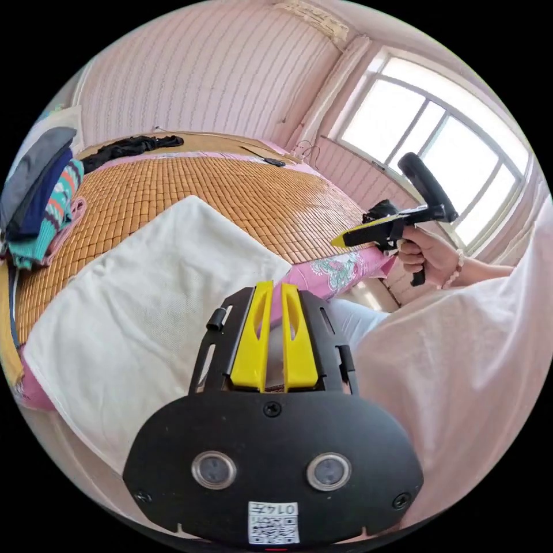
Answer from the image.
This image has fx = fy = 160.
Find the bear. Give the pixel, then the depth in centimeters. I can't see the bear here.
